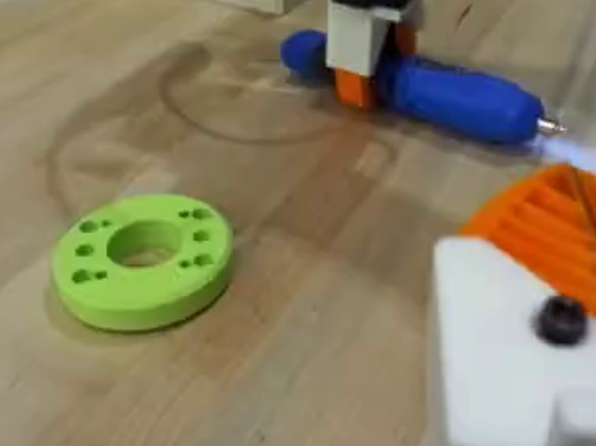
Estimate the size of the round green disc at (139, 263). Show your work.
True size ≈ 8.7 cm
Endpoints: (52, 263), (229, 263)
Apparent size = 229 − 52 = 177 px
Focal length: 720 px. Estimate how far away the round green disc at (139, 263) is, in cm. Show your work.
Depth = focal length × true size / apparent size = 720 × 8.7 / 177 = 35.4 cm
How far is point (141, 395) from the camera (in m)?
0.32
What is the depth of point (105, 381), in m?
0.33
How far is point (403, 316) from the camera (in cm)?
37.1
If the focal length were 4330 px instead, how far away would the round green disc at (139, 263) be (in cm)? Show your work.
Depth = focal length × true size / apparent size = 4330 × 8.7 / 177 = 212.8 cm
